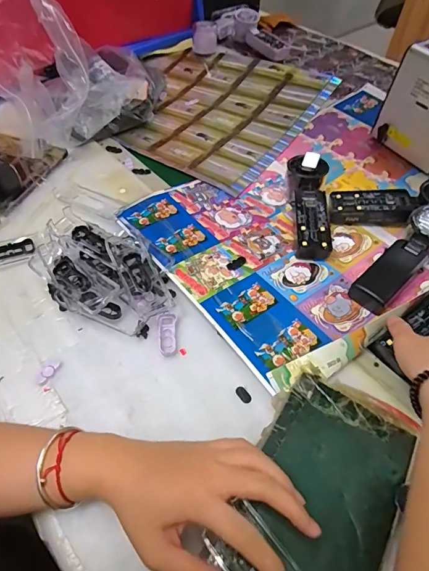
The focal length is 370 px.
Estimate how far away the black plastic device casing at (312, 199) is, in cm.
50.3
